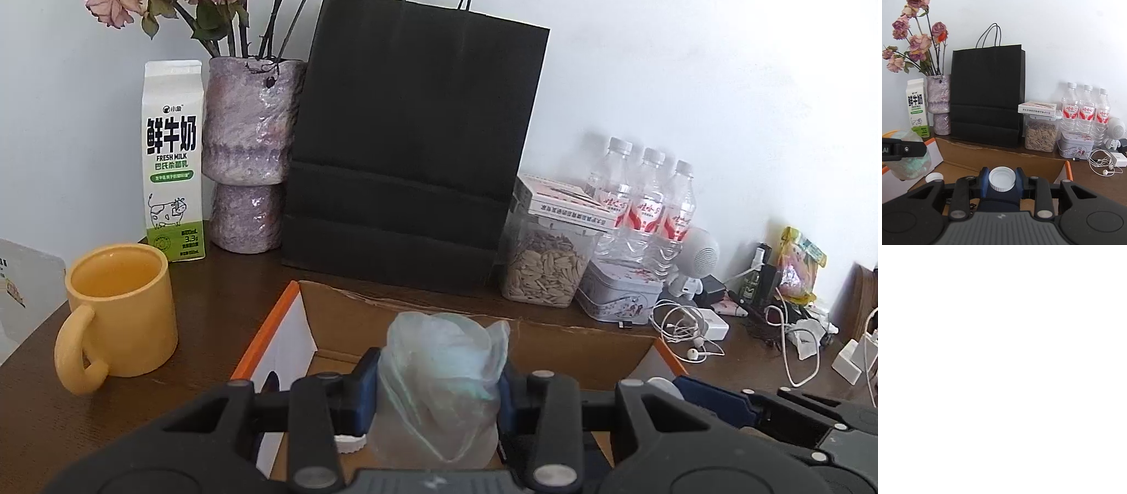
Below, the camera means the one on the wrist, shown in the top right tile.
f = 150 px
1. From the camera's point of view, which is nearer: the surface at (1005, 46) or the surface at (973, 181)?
The surface at (973, 181)
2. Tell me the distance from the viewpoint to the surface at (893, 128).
81.1 cm
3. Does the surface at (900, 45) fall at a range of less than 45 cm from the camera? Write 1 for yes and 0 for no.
0
